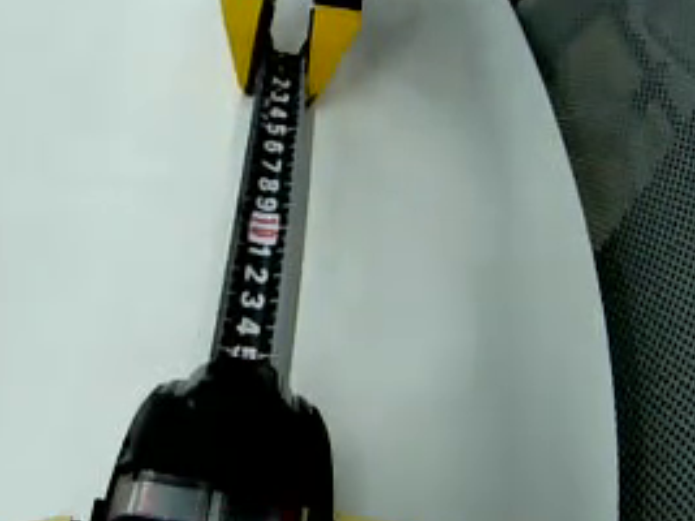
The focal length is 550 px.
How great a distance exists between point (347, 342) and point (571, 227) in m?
0.127

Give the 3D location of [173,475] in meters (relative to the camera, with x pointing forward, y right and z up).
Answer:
(0.083, -0.027, -0.036)

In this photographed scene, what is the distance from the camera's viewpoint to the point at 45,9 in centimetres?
27.0

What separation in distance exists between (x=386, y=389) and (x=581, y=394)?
0.084m

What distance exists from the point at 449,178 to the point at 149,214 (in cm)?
13.3

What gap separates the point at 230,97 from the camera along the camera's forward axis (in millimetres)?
252

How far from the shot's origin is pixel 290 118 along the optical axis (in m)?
0.238

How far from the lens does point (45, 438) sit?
0.518ft

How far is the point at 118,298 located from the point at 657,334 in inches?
9.38

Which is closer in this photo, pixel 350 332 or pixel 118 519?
pixel 118 519

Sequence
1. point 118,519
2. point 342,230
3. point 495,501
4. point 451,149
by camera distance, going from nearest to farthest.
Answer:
point 118,519, point 495,501, point 342,230, point 451,149

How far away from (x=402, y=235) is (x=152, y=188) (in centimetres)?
10.5

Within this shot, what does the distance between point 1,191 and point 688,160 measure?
12.82 inches

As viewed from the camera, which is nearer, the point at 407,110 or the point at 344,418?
the point at 344,418

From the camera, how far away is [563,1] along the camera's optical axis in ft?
1.084

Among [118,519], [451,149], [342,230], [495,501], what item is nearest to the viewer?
[118,519]

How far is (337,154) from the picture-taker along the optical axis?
0.244m

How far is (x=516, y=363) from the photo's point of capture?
0.209 metres

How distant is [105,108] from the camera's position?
9.28 inches

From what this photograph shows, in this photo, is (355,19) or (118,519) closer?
(118,519)

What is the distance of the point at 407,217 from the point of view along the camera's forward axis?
233 mm

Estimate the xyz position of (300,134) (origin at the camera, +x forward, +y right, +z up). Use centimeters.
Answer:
(24.0, -2.0, 5.5)

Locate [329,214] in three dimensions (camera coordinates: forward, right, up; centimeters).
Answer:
(22.6, -0.7, 1.8)
